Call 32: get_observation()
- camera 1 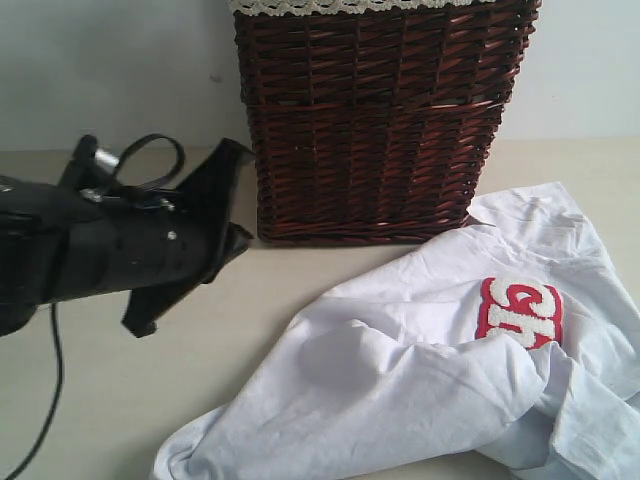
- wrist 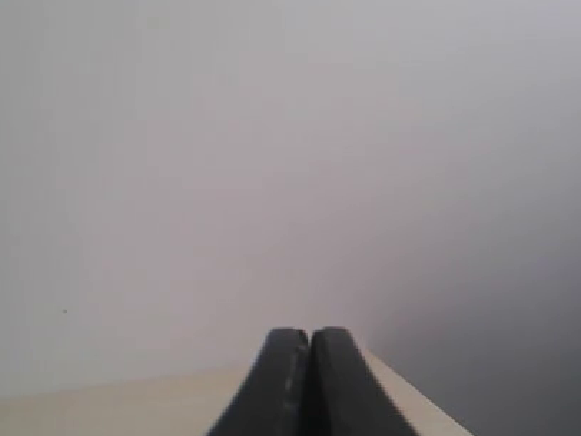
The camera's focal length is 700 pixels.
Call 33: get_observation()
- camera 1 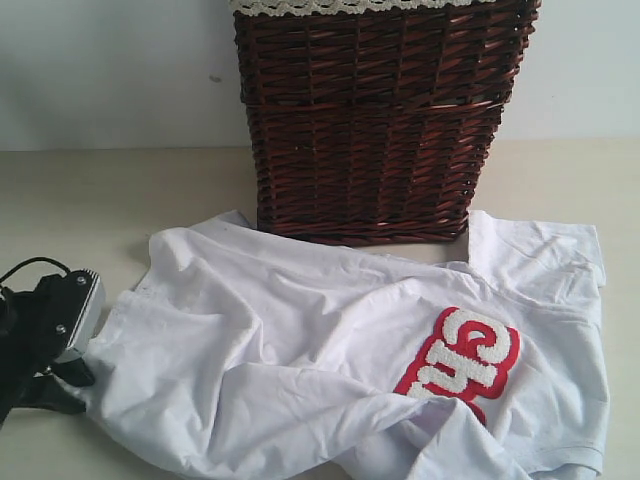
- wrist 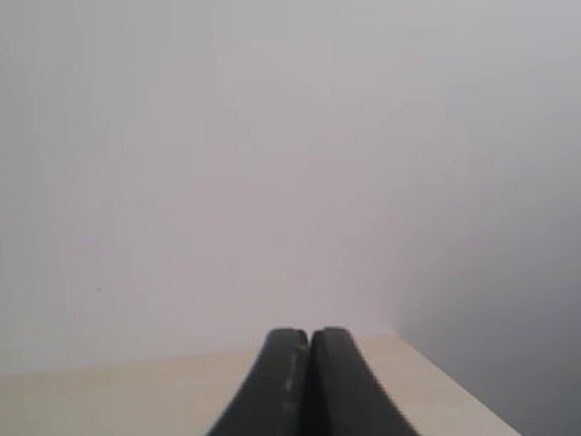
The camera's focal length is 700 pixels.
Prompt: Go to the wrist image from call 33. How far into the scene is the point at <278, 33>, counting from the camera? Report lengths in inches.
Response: 26.4 inches

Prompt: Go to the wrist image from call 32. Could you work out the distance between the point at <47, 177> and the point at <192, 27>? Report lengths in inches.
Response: 7.5 inches

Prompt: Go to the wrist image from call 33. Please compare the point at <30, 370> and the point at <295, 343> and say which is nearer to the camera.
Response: The point at <295, 343>

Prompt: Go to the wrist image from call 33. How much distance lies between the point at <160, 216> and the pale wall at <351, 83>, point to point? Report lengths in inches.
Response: 9.1 inches

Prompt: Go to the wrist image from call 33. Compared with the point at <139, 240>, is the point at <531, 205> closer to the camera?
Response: No

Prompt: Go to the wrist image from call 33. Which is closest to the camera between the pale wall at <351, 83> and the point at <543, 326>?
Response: The pale wall at <351, 83>

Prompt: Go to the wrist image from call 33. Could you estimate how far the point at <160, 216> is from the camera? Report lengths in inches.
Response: 27.1 inches

